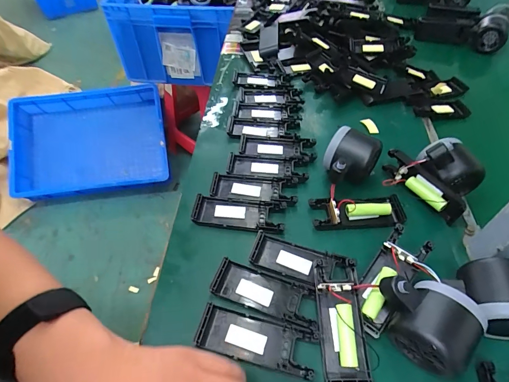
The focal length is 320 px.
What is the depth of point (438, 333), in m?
0.240
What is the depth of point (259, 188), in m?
0.384
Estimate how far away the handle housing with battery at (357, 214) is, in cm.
36.8
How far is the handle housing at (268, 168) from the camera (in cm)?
41.6
